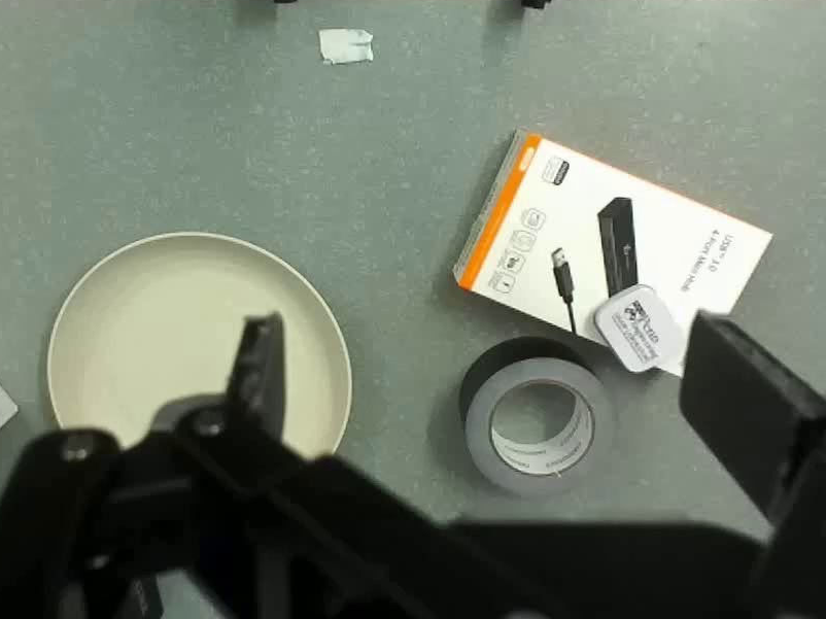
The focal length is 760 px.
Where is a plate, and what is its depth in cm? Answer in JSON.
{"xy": [160, 303], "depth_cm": 63.6}
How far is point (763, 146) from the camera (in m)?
0.579
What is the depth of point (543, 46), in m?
0.575
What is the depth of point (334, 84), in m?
0.591
